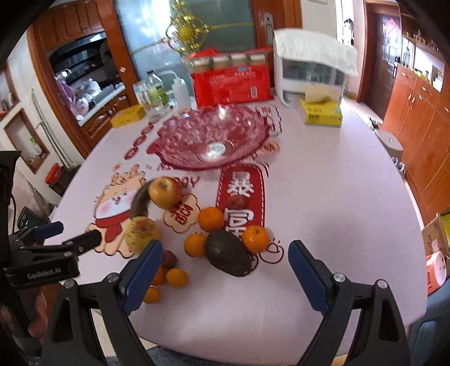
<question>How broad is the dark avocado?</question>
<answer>Around 5.5 cm.</answer>
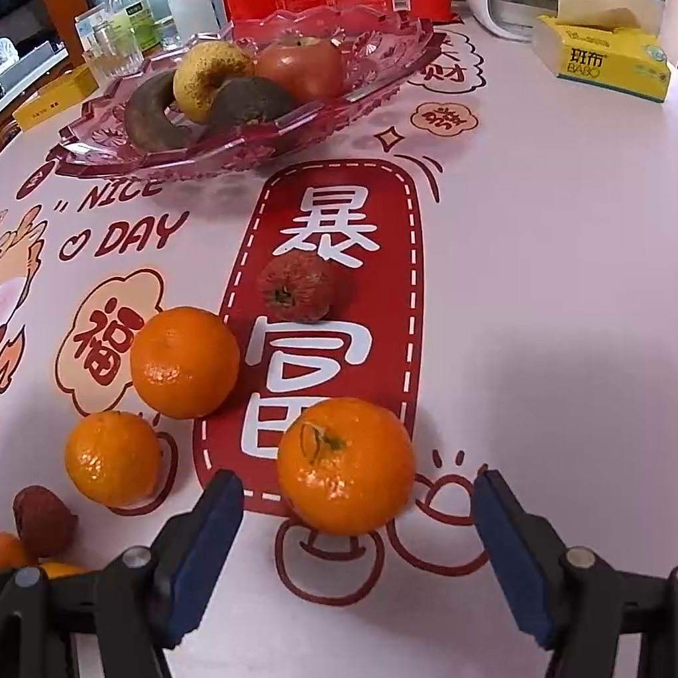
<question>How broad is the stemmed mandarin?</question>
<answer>Around 4.2 cm.</answer>
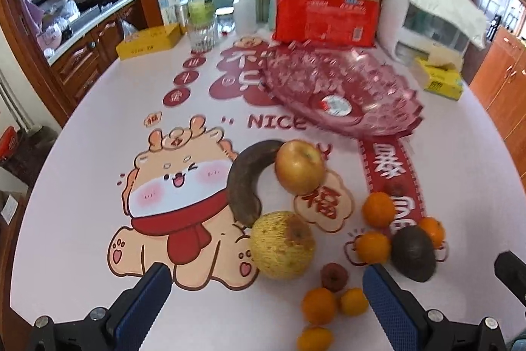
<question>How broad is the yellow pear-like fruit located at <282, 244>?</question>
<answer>Around 6.3 cm.</answer>
